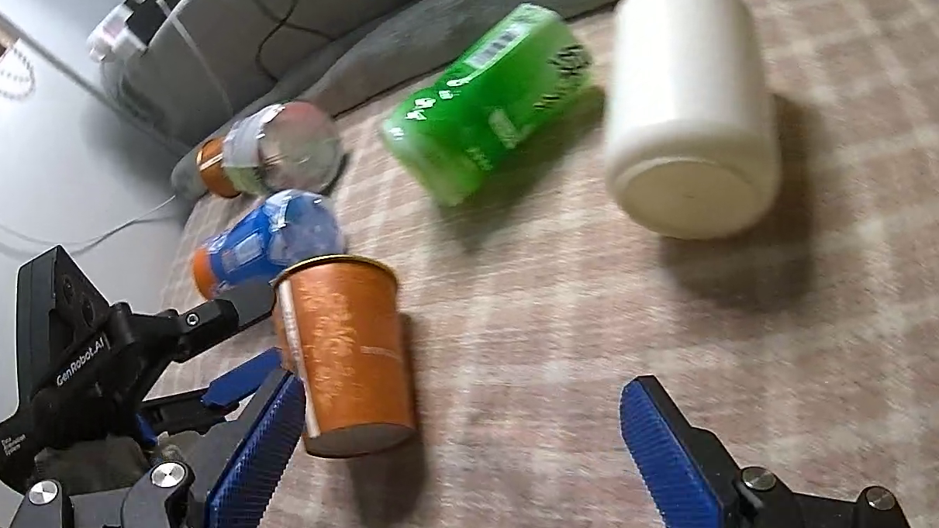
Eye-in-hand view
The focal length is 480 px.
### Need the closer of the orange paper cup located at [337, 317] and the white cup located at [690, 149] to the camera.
The white cup

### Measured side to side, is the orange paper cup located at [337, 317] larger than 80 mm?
No

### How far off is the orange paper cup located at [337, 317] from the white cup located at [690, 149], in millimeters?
162 mm

